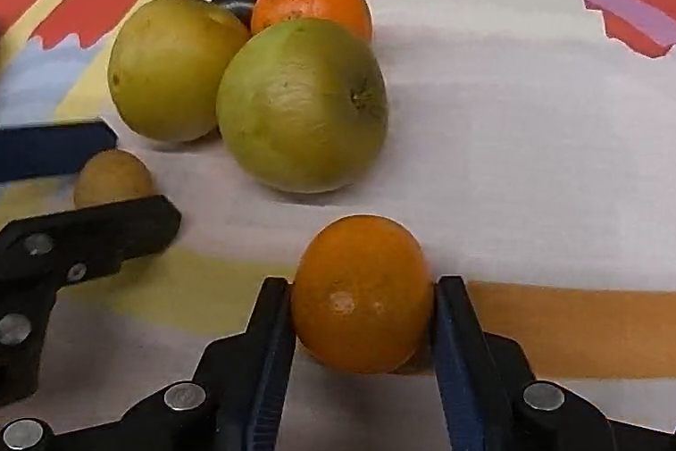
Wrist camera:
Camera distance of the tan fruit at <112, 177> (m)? 0.152 m
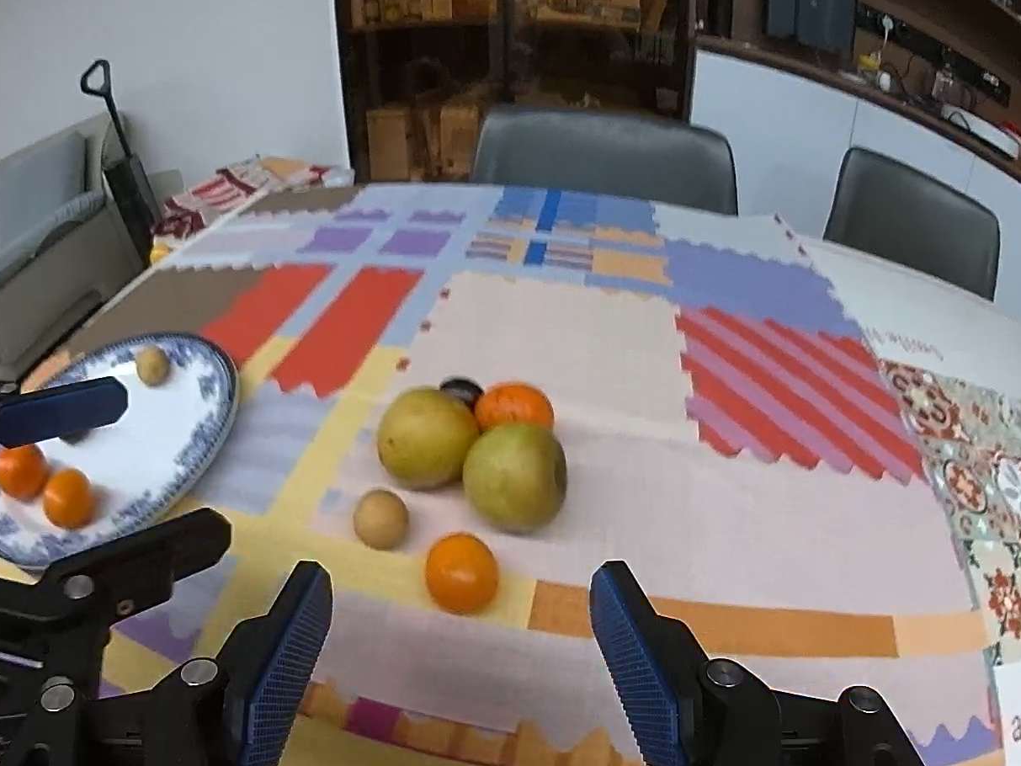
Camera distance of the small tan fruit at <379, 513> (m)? 0.229 m
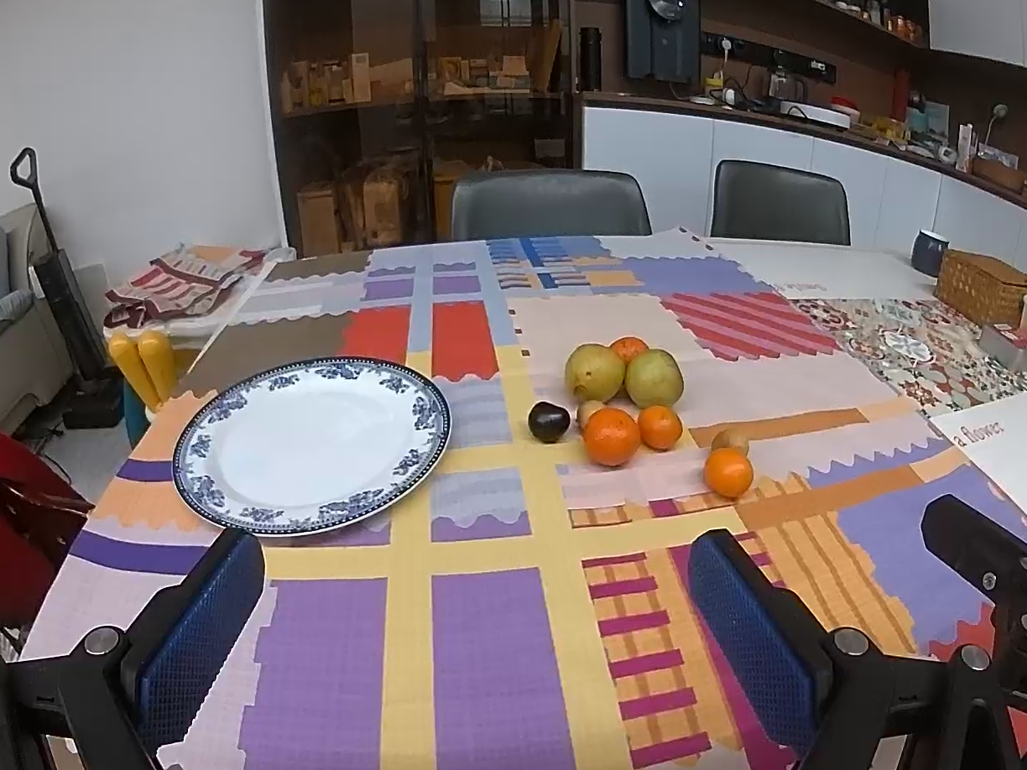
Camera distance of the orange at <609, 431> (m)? 0.339 m
